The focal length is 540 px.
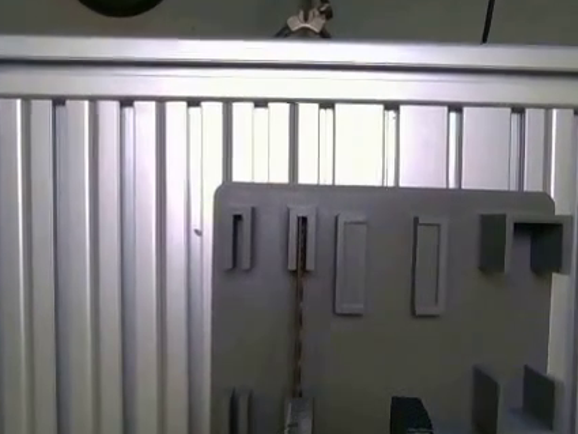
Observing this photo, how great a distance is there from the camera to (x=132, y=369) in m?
0.324

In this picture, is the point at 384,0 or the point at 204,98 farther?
the point at 384,0

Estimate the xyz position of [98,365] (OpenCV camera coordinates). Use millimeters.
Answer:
(-115, 90, 323)

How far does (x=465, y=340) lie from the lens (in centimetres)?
31.8

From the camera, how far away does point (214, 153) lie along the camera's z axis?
1.071 feet

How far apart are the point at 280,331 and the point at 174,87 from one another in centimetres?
15.7

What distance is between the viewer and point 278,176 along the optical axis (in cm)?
32.6

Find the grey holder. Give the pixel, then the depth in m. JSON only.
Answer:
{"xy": [444, 368], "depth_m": 0.318}

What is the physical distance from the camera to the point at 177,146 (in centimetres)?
32.6

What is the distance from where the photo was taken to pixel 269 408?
315 millimetres

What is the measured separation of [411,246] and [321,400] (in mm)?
107

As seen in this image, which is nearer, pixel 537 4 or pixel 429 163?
pixel 429 163

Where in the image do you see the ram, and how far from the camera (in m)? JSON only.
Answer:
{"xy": [299, 312], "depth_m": 0.316}

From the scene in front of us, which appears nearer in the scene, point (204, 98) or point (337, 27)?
point (204, 98)

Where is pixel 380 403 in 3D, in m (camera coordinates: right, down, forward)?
(0.055, 0.113, 0.318)

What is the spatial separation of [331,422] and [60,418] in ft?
0.539

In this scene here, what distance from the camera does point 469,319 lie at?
31.9 centimetres

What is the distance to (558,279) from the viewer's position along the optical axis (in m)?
0.327

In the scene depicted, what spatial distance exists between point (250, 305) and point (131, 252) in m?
0.079
